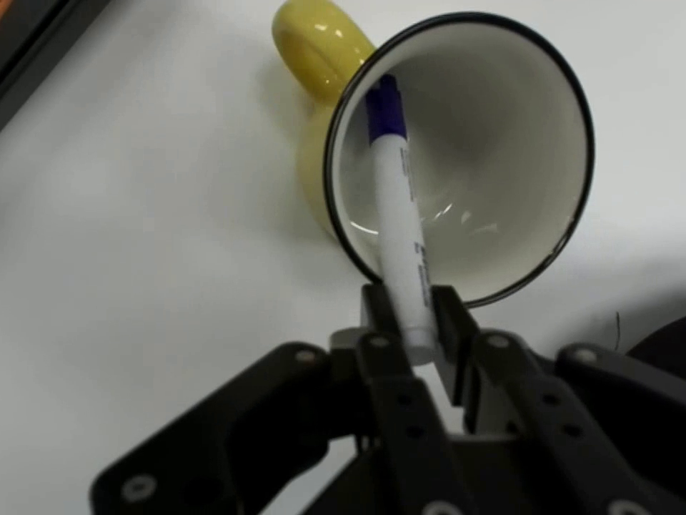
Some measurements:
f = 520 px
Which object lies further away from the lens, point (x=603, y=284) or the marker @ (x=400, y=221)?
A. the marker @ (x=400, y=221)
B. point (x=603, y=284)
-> B
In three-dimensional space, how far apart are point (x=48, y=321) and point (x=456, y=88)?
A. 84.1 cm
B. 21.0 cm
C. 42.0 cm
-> B
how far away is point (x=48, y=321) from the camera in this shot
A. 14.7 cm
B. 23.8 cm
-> B
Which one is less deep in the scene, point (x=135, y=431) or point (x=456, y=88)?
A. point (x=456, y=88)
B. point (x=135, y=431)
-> A
